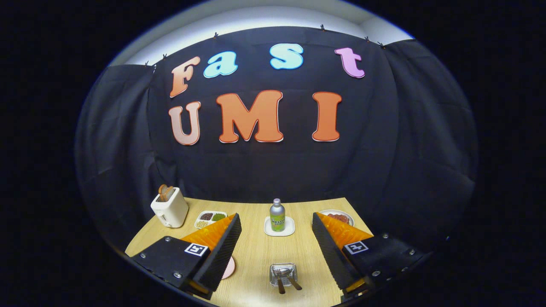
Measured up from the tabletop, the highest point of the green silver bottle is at 172 millimeters.
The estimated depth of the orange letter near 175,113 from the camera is 672 millimeters.
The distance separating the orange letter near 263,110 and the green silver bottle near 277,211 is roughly 527 millimeters.
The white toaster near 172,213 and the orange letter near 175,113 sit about 680 millimeters from each other.
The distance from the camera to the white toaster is 445 millimeters.
